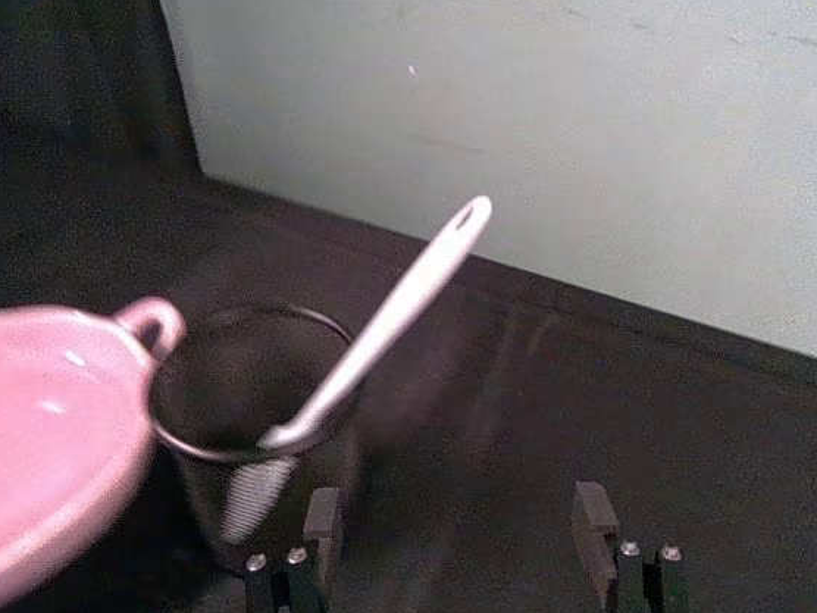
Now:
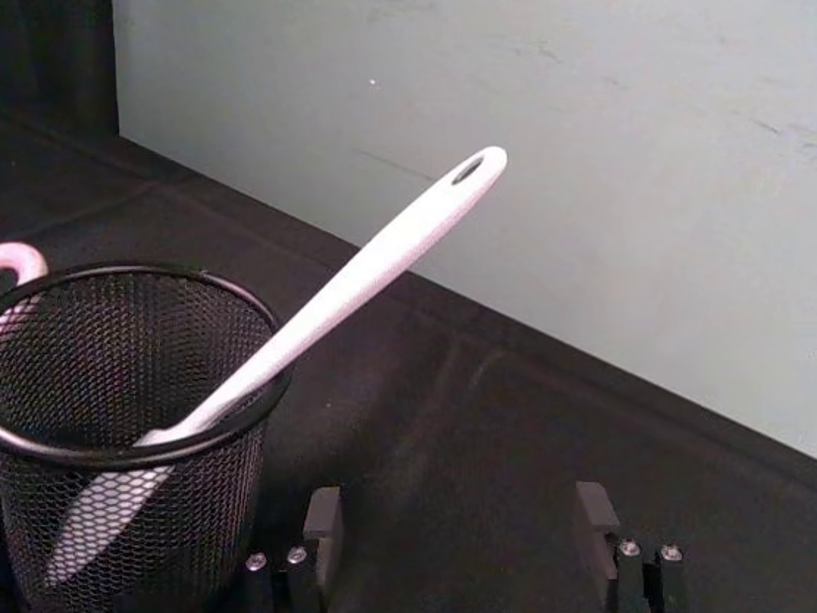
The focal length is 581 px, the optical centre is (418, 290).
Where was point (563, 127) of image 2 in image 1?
[599, 79]
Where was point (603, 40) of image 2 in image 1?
out of view
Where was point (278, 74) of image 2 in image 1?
[326, 78]
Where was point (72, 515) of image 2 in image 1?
[233, 492]
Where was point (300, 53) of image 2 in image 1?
[342, 56]
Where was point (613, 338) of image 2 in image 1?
[683, 273]
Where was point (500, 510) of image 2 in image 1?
[560, 455]
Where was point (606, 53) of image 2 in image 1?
[629, 0]
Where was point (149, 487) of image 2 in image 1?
[280, 470]
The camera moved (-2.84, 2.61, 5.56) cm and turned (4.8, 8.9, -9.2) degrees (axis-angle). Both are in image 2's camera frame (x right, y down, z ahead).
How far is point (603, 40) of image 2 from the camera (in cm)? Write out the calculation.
Same point in image 1: out of view, so can't triangulate
Depth ≈ 58.5 cm
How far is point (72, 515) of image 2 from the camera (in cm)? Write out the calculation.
Same point in image 1: (233, 492)
Lens distortion: small
Corrected for the turn = (233, 492) rotated by (-4.8, -8.9, 9.2) degrees = (81, 521)
Parallax in x = 81 - 72 = 9 px, too small to triangulate
Depth ≈ 15.5 cm
